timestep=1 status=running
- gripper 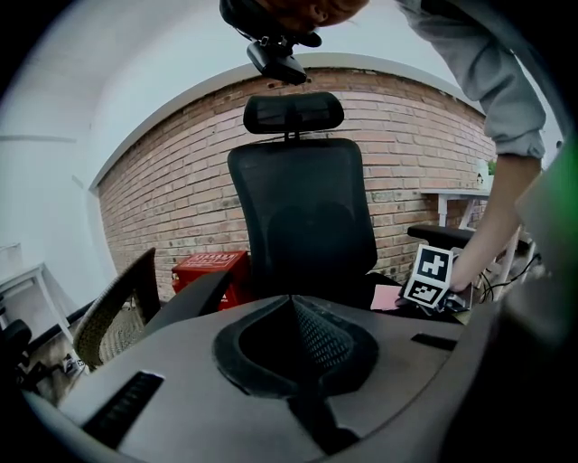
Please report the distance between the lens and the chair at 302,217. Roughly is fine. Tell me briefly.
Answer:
Maybe 48 cm.
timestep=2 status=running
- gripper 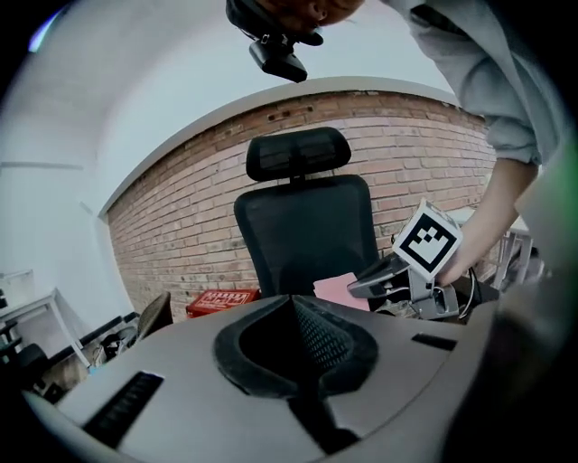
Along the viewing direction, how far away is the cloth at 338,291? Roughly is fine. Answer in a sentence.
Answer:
I'd say 25 cm.
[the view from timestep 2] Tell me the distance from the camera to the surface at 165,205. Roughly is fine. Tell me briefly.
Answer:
Maybe 76 cm.
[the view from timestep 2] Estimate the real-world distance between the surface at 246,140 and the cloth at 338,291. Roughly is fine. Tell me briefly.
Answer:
Best guess: 75 cm.
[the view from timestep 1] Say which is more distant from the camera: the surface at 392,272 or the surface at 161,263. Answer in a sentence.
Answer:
My answer is the surface at 161,263.
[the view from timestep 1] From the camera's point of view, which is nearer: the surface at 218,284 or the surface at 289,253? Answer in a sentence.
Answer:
It's the surface at 218,284.
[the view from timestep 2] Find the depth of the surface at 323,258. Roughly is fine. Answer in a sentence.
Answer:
It's roughly 48 cm from the lens.
